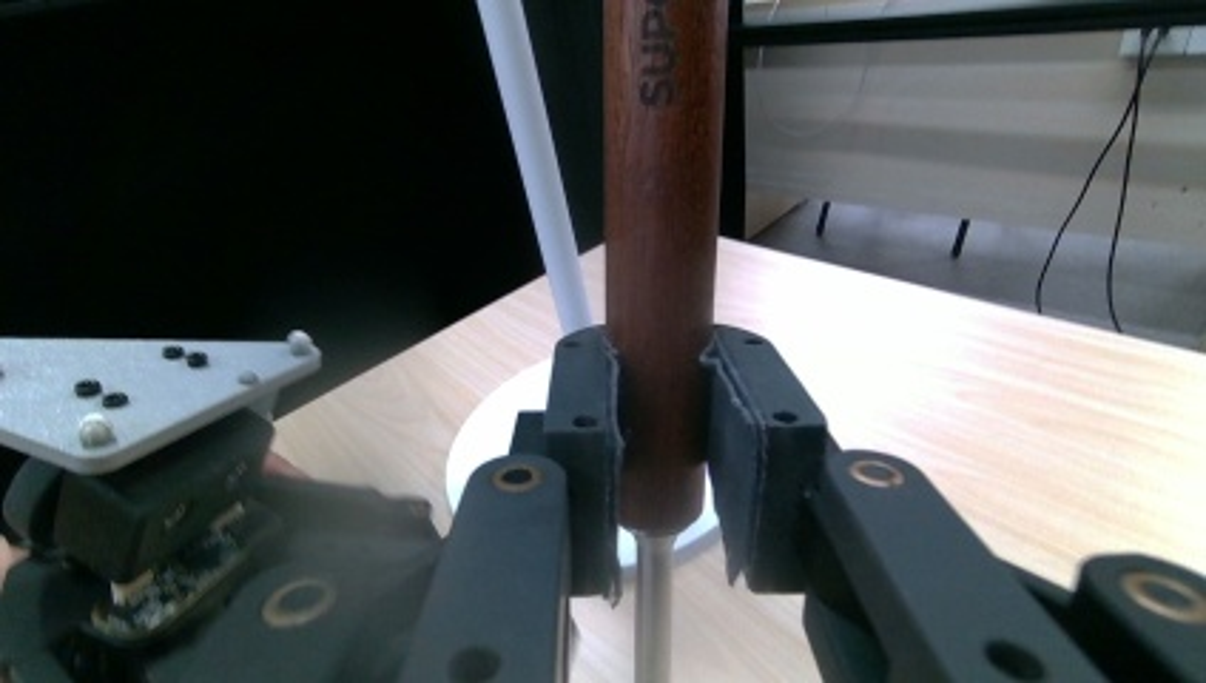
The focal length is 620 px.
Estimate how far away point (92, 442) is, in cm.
12.8
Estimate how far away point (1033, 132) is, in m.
1.184
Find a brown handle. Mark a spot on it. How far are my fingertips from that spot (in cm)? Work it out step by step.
Where the fingertips would meet: at (650, 377), depth ≈ 11.2 cm
Brown handle: at (664, 35), depth ≈ 8.0 cm
Ahead = object depth - fingertip depth = 8.0 - 11.2 = -3.2 cm
Right of the fingertips ≈ -0.1 cm
Down from the fingertips ≈ -4.6 cm
Straight-line distance = √(ahead² + right² + down²) = √((-3.2)² + (-0.1)² + (-4.6)²) = 5.6 cm
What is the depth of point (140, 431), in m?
0.135
